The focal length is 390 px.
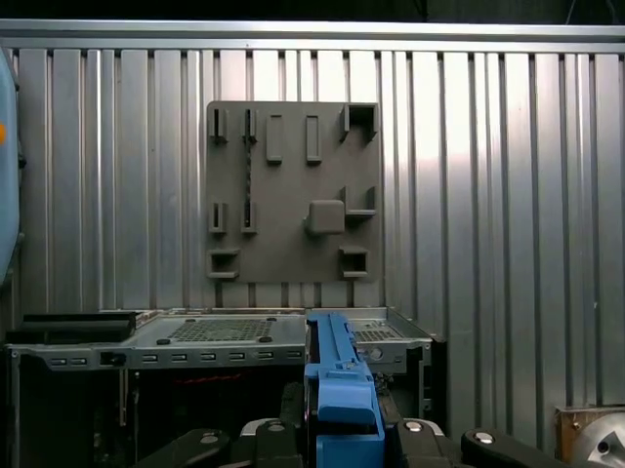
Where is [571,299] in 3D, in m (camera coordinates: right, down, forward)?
(0.329, 0.078, 0.485)

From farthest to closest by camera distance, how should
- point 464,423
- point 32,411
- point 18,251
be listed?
point 464,423
point 18,251
point 32,411

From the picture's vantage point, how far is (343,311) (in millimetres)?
455

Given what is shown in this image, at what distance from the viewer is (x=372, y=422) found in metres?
0.114

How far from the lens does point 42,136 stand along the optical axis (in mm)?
454

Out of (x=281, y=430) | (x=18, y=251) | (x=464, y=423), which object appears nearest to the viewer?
(x=281, y=430)

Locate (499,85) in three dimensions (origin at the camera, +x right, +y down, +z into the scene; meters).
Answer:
(0.236, -0.193, 0.482)

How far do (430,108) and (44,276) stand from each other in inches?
19.99

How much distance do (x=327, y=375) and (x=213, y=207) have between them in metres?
0.335

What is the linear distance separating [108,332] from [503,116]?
1.631 ft

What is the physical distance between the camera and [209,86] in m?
0.464

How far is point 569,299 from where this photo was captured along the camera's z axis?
19.10 inches

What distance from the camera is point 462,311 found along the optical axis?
1.564 feet

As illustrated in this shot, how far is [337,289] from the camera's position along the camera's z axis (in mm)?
468

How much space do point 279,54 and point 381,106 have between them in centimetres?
14.1

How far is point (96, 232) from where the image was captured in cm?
45.6

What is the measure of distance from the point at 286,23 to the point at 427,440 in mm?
487

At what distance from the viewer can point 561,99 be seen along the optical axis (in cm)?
48.5

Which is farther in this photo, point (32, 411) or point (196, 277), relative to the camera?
point (196, 277)

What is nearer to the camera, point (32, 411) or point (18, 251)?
point (32, 411)

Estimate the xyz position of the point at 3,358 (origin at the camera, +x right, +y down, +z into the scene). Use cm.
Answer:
(-23.4, 9.1, 28.9)

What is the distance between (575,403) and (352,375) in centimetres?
50.1

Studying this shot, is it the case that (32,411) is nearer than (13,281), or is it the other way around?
(32,411)
